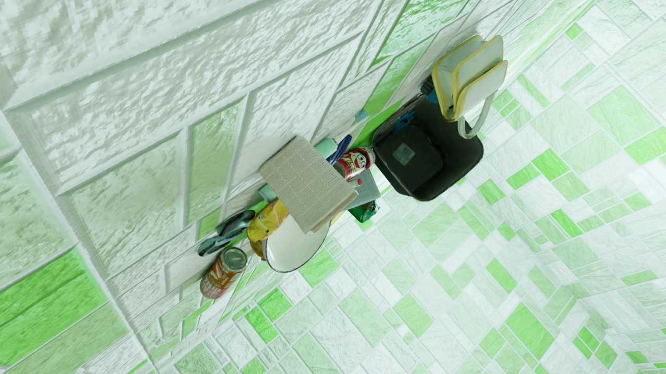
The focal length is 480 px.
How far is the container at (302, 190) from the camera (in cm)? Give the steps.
Edges: (278, 151), (334, 216)
Physical span ≈ 12.1 cm
Apparent span = sqrt((334 - 278)^2 + (216 - 151)^2) = 86 px
Depth = focal length * physical span / apparent span = 480 * 12.1 / 86 = 67.5 cm
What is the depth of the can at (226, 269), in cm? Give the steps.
Edges: (241, 249), (205, 297)
Physical span ≈ 12.3 cm
Apparent span = sqrt((241 - 205)^2 + (297 - 249)^2) = 60 px
Depth = focal length * physical span / apparent span = 480 * 12.3 / 60 = 98.4 cm
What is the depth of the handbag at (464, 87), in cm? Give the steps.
Edges: (502, 38), (458, 131)
Physical span ≈ 20.0 cm
Apparent span = sqrt((502 - 458)^2 + (131 - 38)^2) = 103 px
Depth = focal length * physical span / apparent span = 480 * 20.0 / 103 = 93.2 cm
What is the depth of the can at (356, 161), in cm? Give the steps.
Edges: (337, 171), (372, 150)
Physical span ≈ 8.5 cm
Apparent span = sqrt((372 - 337)^2 + (171 - 150)^2) = 41 px
Depth = focal length * physical span / apparent span = 480 * 8.5 / 41 = 99.5 cm
